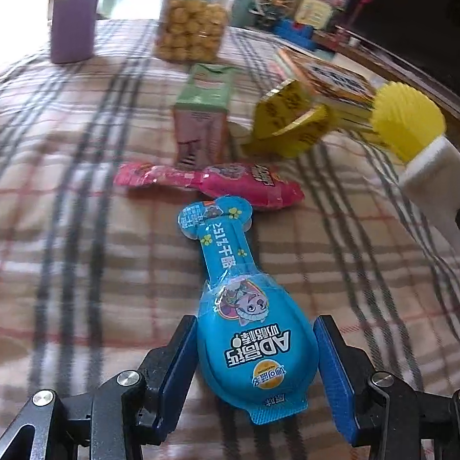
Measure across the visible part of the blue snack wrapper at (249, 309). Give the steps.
Physical size: about 3.8 cm
Edges: (197, 317), (295, 303)
Size in the image = sqrt((295 - 197)^2 + (317 - 303)^2) = 99 px
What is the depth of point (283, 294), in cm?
11.6
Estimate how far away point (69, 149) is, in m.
0.16
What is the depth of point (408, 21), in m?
1.07
